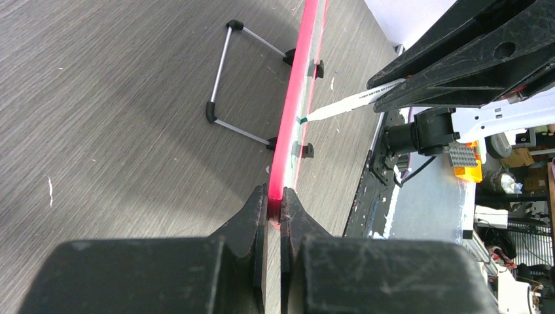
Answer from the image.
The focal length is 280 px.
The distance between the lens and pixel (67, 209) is 24.6 cm.
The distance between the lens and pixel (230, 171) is 35.8 cm.
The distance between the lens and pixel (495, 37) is 14.7 cm.
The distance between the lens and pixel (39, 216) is 23.3 cm.
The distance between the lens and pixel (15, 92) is 23.4 cm.
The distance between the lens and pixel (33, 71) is 24.4 cm.
